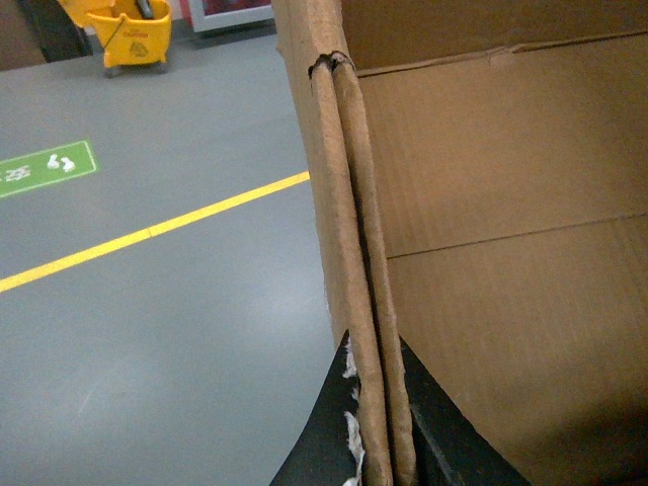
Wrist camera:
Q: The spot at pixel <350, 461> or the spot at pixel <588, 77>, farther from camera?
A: The spot at pixel <588, 77>
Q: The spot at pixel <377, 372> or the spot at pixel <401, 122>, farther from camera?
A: The spot at pixel <401, 122>
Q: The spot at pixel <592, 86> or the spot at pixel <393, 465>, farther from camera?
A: The spot at pixel <592, 86>
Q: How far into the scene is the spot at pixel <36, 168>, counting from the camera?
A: Roughly 1.743 m
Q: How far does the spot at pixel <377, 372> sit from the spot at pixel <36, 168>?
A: Roughly 2.137 m
